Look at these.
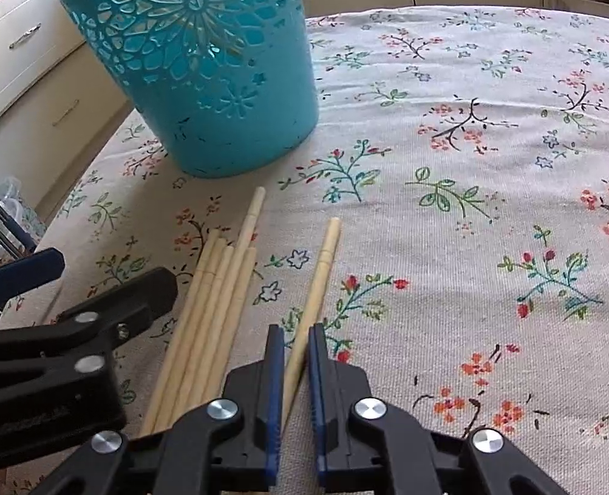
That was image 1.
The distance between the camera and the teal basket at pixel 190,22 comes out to 130 millimeters.
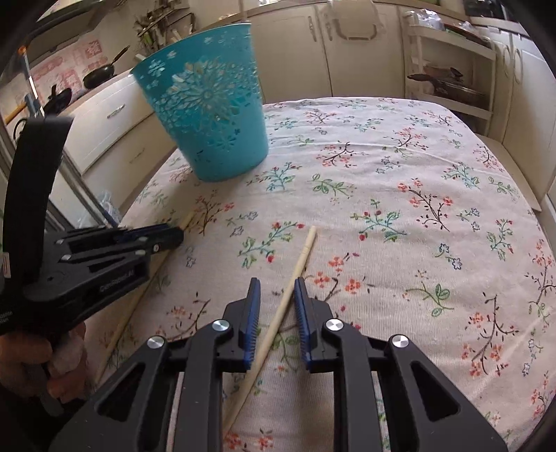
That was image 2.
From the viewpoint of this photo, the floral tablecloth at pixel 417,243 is 127 millimeters away.
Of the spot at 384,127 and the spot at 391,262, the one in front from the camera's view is the spot at 391,262.
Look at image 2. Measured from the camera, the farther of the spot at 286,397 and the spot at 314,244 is the spot at 314,244.
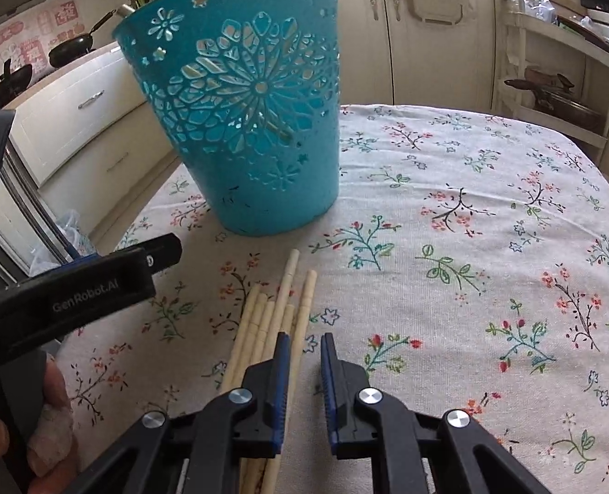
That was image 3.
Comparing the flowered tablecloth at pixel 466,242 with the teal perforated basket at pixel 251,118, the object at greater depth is the flowered tablecloth.
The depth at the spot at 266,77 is 111 millimeters.
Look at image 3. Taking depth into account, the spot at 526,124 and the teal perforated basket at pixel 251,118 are 352 millimeters apart.
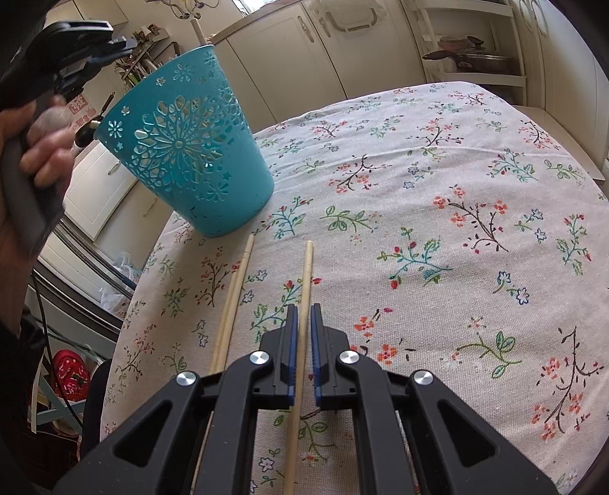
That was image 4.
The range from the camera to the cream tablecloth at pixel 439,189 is 145 millimeters.
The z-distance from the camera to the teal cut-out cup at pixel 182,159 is 153 millimeters.
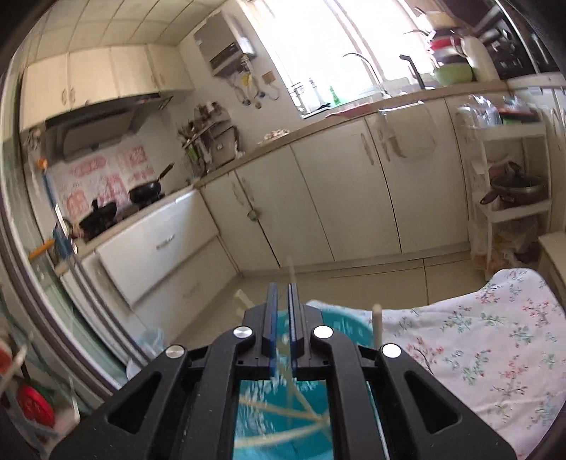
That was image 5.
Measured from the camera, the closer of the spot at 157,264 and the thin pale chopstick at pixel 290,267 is the spot at 157,264.
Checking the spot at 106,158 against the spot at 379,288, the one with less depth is the spot at 379,288.
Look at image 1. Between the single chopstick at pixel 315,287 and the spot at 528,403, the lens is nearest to the spot at 528,403.
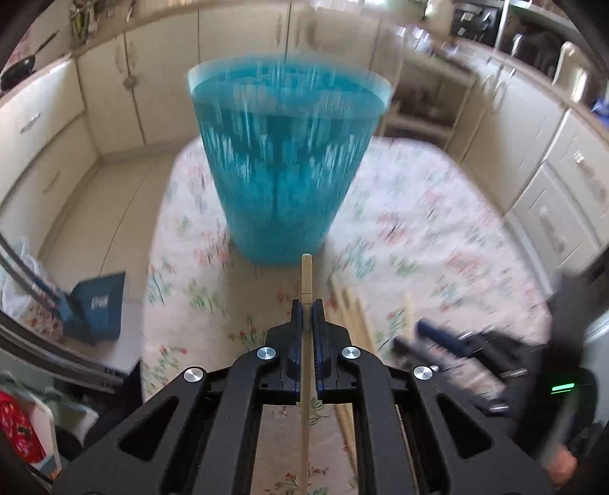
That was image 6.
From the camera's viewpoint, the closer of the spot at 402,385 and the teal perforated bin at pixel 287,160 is the spot at 402,385.
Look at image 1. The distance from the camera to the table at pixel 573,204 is 133 millimeters.
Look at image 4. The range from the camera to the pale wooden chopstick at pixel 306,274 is 149 millimeters.
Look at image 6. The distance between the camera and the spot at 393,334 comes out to 188 millimeters.
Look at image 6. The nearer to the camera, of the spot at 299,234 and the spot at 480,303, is the spot at 299,234.
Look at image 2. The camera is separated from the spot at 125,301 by 150 millimeters.
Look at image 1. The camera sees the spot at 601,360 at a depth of 93 millimeters.
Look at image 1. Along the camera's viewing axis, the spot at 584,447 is 78 millimeters out.
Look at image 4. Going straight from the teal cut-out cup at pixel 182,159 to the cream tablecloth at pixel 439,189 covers 189 millimeters.
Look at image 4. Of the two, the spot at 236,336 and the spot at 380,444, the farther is the spot at 236,336.
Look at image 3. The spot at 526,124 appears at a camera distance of 257 millimeters.
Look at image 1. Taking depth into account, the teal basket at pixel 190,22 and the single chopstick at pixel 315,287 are 121 millimeters apart.
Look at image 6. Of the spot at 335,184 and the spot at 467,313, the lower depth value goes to the spot at 335,184.
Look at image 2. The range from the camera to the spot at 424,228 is 132 millimeters.
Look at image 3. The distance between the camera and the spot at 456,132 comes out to 255 millimeters.
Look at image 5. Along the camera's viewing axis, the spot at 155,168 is 1636 millimeters out.
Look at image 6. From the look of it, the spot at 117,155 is 963 millimeters from the camera.
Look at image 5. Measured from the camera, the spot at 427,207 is 799 millimeters away.
